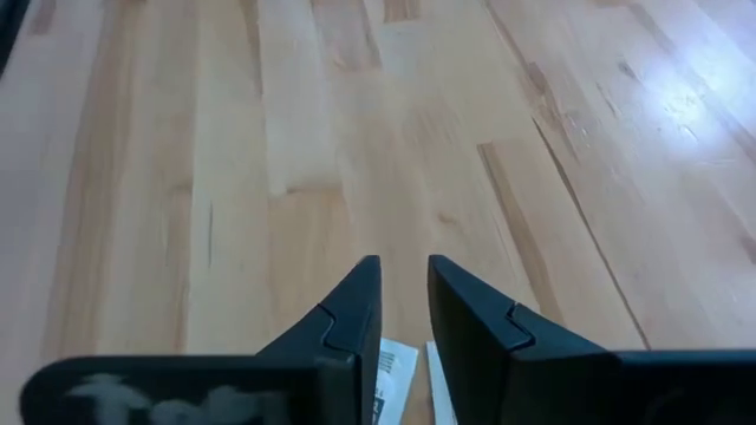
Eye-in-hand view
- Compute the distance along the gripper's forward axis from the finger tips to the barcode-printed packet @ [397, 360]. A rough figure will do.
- 5 cm
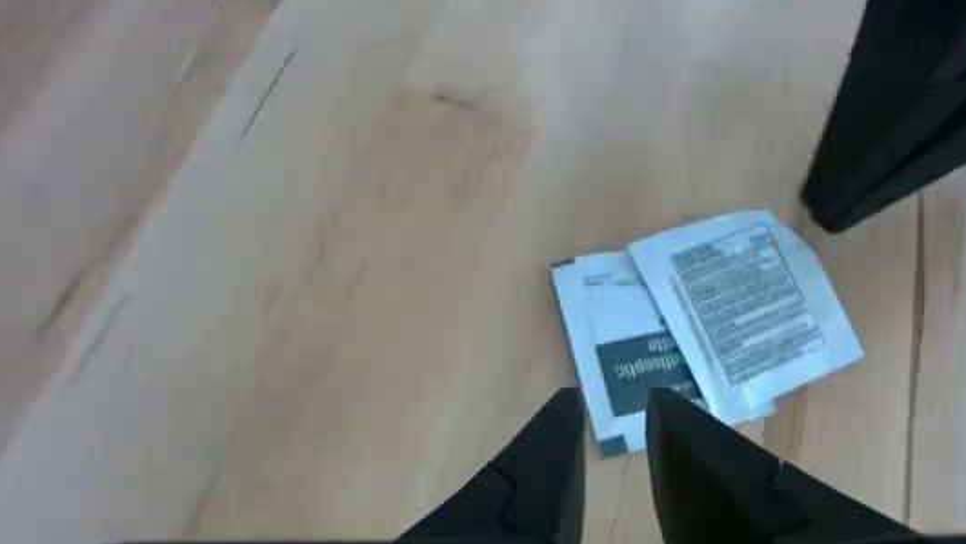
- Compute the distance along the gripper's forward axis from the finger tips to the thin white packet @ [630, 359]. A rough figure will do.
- 5 cm
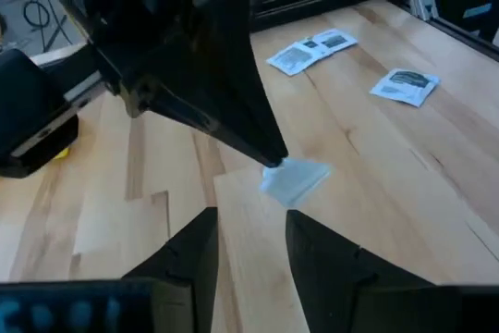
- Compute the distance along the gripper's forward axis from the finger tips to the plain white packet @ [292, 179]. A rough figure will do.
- 3 cm
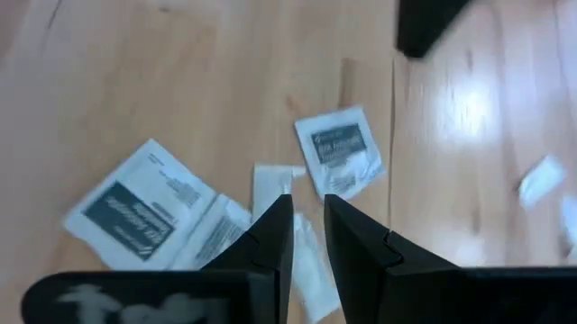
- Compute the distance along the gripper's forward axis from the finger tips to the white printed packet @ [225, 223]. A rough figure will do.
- 4 cm
